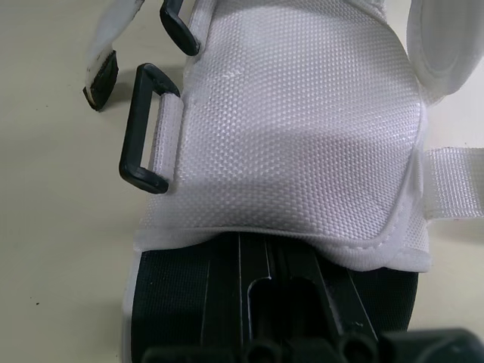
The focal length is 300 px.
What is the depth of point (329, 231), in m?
0.068
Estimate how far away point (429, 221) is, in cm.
10.9
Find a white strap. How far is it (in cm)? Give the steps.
Pixel: (454, 169)
Edge pixels: (454, 148), (454, 218)
Apparent span = 218 - 148 = 70 px
Real span ≈ 2.6 cm
Depth = focal length · real span / apparent span = 300 · 2.6 / 70 = 11.1 cm
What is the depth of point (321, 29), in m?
0.092
